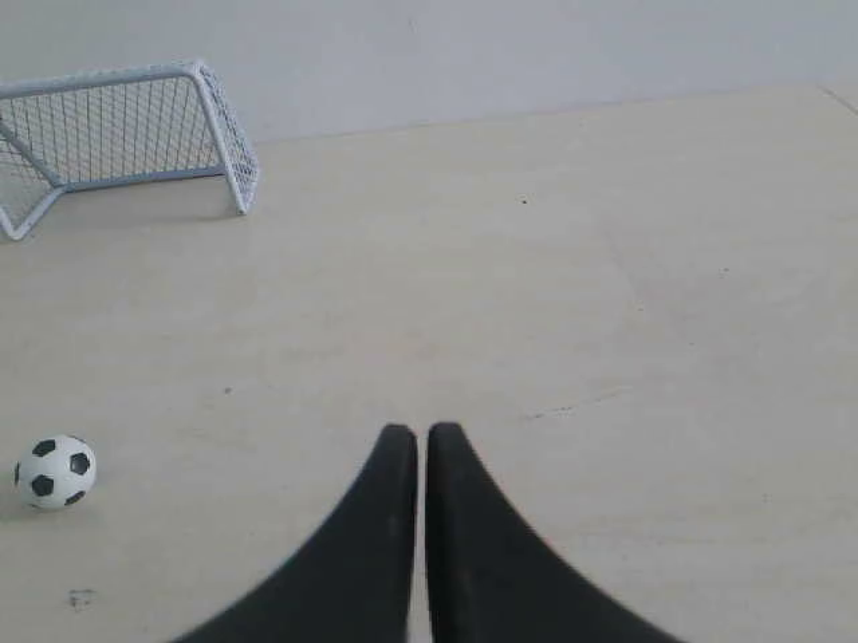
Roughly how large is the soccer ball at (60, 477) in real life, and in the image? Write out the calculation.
Real size ~ 3.4 cm
Opposite edges: (31, 448), (81, 498)
Size in pixels = sqrt((81 - 31)**2 + (498 - 448)**2) = 71 px
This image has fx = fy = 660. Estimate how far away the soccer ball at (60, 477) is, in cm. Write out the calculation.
Depth = focal length * real size / size in pixels = 660 * 3.4 / 71 = 31.6 cm
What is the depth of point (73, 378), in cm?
41.1
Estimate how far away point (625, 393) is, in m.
0.347
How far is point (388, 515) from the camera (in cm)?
8.4
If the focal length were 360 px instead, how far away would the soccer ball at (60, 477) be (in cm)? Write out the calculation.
Depth = focal length * real size / size in pixels = 360 * 3.4 / 71 = 17.2 cm
